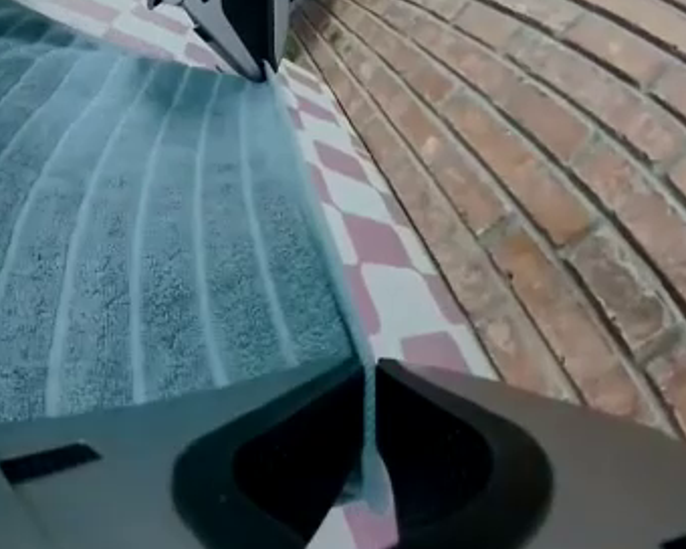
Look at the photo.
the point at x=561, y=116 distance from viewpoint (centimetres)	24.2
estimated 3D distance, the point at x=561, y=116 to the point at x=616, y=9 (centimetres)	15.7
front-most of the point at x=424, y=188, the point at x=452, y=398	point at x=452, y=398
distance between the point at x=438, y=79 and the point at x=420, y=267 (centimetres)	27.5
estimated depth of the point at x=158, y=41 (centimetres)	27.4
the point at x=438, y=79 z-depth (centimetres)	36.3
Euclidean the point at x=424, y=188–the point at x=158, y=41 (centimetres)	38.6
